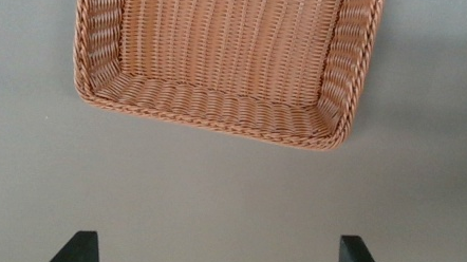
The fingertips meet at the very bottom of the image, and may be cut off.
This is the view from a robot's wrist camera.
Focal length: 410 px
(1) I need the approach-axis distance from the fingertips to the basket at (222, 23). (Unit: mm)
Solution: around 378 millimetres
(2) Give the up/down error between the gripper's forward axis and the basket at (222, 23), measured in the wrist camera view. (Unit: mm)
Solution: up by 132 millimetres
